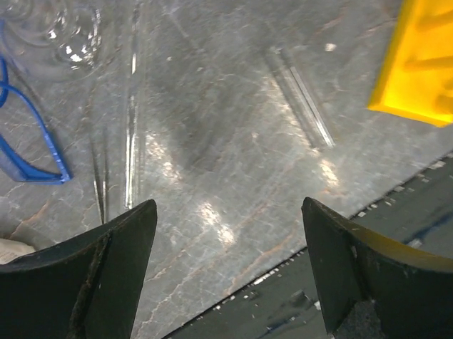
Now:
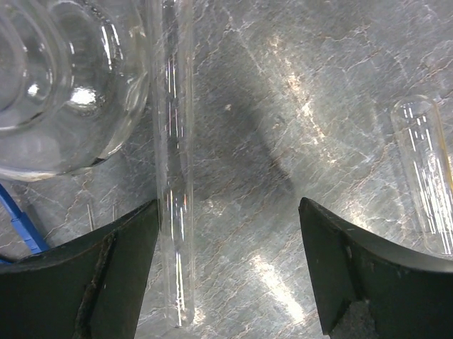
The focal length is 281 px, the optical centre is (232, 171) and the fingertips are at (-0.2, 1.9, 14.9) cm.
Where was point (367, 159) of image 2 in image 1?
[263, 88]
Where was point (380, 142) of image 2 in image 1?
[269, 76]
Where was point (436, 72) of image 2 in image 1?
[294, 29]
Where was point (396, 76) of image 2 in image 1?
[269, 33]
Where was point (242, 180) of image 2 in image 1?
[184, 106]
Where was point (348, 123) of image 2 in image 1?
[245, 65]
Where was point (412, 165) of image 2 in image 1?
[295, 92]
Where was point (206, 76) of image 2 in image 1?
[154, 41]
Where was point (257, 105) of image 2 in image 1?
[186, 56]
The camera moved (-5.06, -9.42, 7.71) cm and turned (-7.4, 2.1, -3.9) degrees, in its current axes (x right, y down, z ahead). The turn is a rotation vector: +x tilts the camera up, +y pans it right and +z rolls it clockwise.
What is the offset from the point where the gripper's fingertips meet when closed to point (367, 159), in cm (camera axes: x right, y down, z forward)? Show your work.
In image 1: (263, 88)
Lens distortion: small
Without the rotation = (263, 88) rotated by (7.4, -2.1, 3.9) degrees = (261, 49)
Disparity in y = 49 − 159 = -110 px
Pixels from centre = 49 − 171 = -122 px
Depth = (focal length × move down − pixels from centre × move ahead) / disparity = (281 × (-9.42) − (-122) × 7.71) / (-110) = (-2647.02 − (-940.62)) / (-110) = -1706.4 / (-110) = 15.5 cm
Right of the camera = (x − centre x) × depth / focal length = (367 − 232) × 15.5 / 281 = 7.4 cm
Down from the camera = (y − centre y) × depth / focal length = (159 − 171) × 15.5 / 281 = -0.7 cm
From the fingertips = (right, down, depth) − fingertips = (7.4, -0.7, 15.5) − (-0.2, 1.9, 14.9) = (7.6, -2.6, 0.6) cm
Between the fingers? no
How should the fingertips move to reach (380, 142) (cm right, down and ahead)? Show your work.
In image 1: (269, 76)
Lens distortion: small
Without the rotation = (269, 76) rotated by (7.4, -2.1, 3.9) degrees = (268, 37)
Disparity in x = 268 − 380 = -112 px
Pixels from centre = 268 − 232 = 36 px
Depth = (focal length × move right − pixels from centre × move ahead) / disparity = (281 × (-5.06) − 36 × 7.71) / (-112) = (-1421.86 − 277.56) / (-112) = -1699.42 / (-112) = 15.2 cm
Right of the camera = (x − centre x) × depth / focal length = (380 − 232) × 15.2 / 281 = 8.0 cm
Down from the camera = (y − centre y) × depth / focal length = (142 − 171) × 15.2 / 281 = -1.6 cm
From the fingertips = (right, down, depth) − fingertips = (8.0, -1.6, 15.2) − (-0.2, 1.9, 14.9) = (8.2, -3.5, 0.3) cm
Between the fingers? no
